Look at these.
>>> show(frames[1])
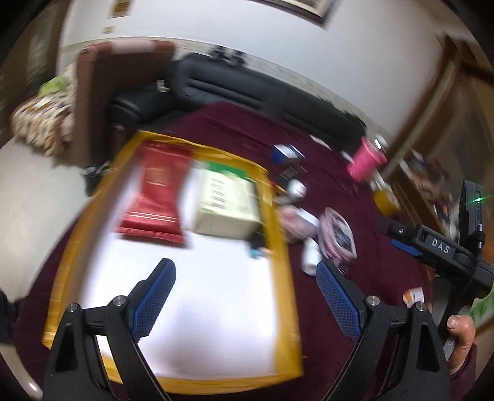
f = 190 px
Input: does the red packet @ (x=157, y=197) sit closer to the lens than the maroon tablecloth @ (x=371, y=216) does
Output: yes
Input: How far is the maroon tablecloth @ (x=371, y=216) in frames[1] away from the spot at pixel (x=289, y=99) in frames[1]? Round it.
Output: around 48 in
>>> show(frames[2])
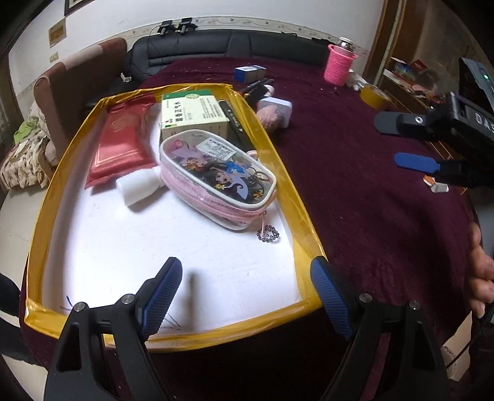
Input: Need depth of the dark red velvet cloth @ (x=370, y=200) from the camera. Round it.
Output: around 8 in
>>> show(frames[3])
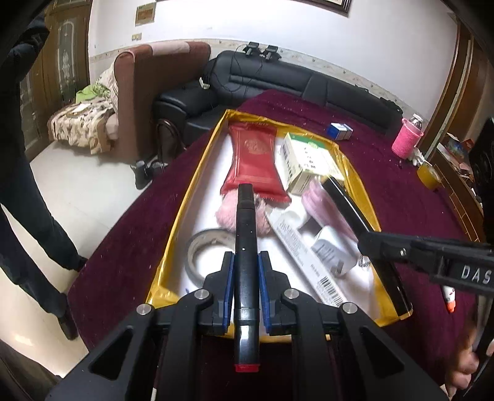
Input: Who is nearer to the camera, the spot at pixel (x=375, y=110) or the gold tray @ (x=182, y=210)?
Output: the gold tray @ (x=182, y=210)
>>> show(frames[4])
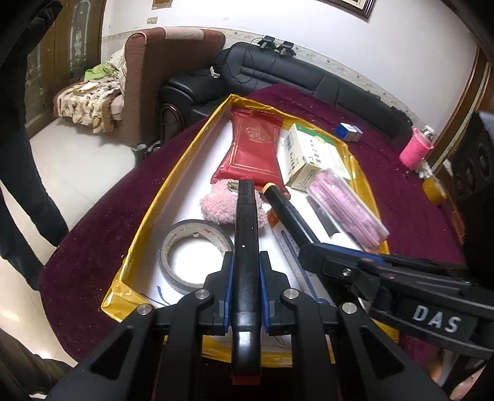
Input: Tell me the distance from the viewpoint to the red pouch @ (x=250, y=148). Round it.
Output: around 8 in
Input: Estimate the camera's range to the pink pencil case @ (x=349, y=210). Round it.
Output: around 6 in
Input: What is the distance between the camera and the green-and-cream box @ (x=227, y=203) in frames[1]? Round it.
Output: around 9 in
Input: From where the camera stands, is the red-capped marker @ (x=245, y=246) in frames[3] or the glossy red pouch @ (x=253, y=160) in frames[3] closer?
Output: the red-capped marker
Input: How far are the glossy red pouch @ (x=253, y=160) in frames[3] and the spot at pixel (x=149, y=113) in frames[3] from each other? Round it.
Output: around 49 in
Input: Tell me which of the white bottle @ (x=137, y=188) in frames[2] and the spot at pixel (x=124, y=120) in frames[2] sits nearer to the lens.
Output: the white bottle @ (x=137, y=188) in frames[2]
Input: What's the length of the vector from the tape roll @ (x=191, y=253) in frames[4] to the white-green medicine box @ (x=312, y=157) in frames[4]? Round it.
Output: around 7 in
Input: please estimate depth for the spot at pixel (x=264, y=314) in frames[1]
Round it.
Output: around 8 in
